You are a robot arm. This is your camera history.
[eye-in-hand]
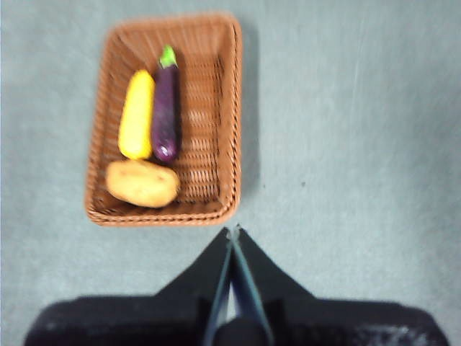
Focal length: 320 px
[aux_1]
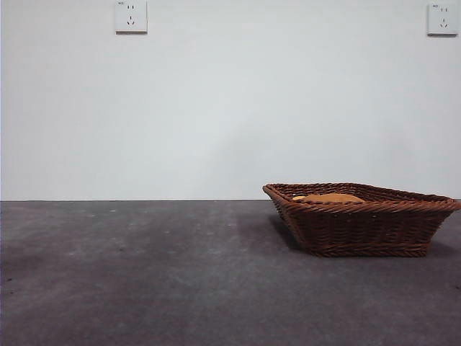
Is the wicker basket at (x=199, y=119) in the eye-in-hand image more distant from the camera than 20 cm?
yes
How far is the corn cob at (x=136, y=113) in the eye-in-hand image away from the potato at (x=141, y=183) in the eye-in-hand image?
10.1 cm
